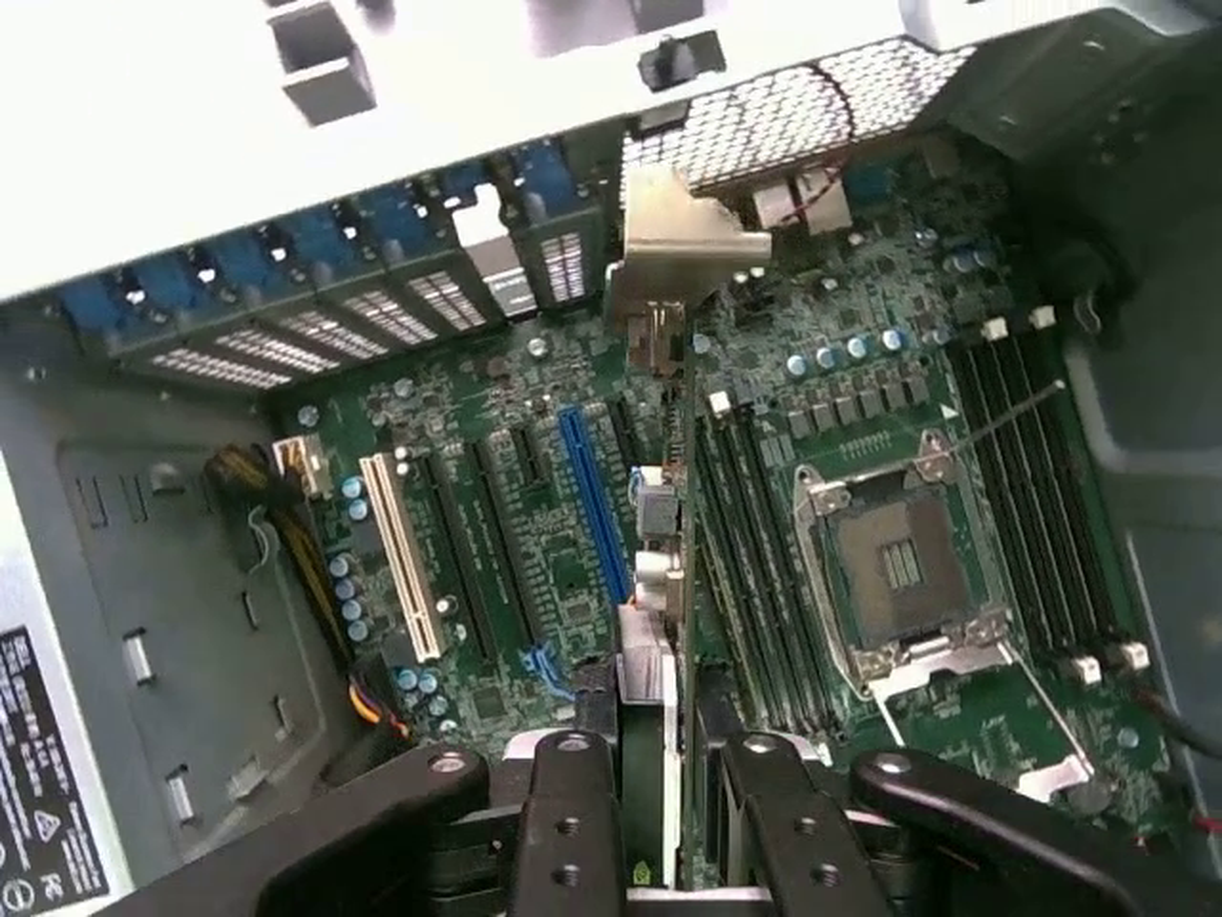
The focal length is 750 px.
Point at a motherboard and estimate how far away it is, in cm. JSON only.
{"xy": [909, 574], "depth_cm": 31.6}
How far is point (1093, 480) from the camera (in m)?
0.320
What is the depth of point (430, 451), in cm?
31.4
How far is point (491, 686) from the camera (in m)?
0.314
